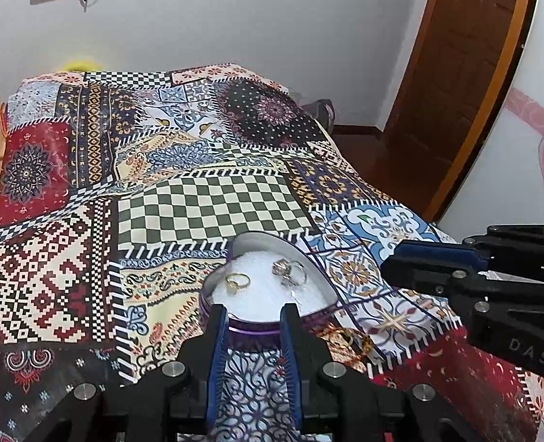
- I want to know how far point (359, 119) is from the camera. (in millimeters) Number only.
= 2097
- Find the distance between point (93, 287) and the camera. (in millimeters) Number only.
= 213
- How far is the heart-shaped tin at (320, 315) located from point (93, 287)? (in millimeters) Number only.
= 187
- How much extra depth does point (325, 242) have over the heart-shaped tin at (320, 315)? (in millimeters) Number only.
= 110
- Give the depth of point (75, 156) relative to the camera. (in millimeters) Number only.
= 450
